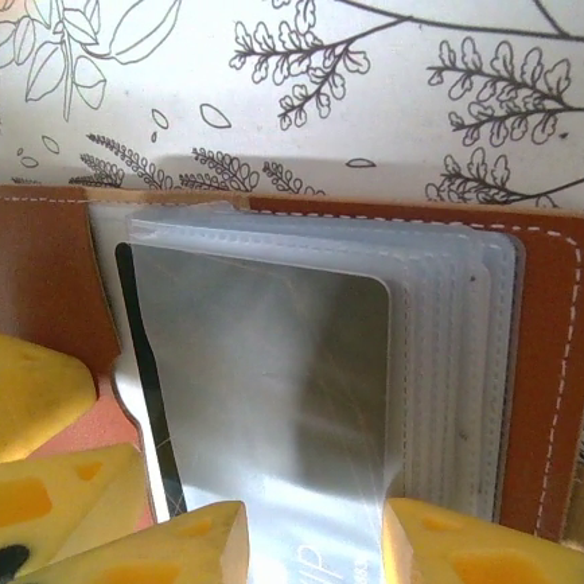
For alignment with the silver card @ (265, 390), what lateral step should the arm take?
I'd say 0.009 meters left.
how much further does the gripper need to advance to be level with the silver card @ (265, 390)
I'd say 0.010 meters.
